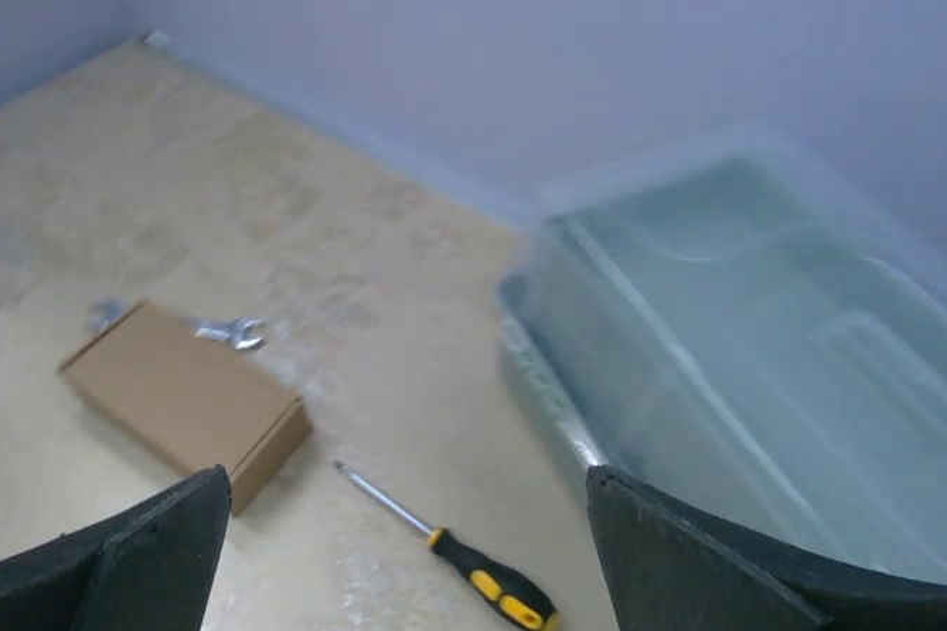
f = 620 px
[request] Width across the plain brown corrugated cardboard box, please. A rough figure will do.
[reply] ~10 cm
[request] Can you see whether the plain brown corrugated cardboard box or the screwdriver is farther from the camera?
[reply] the plain brown corrugated cardboard box
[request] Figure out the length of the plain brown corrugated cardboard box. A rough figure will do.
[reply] ~19 cm
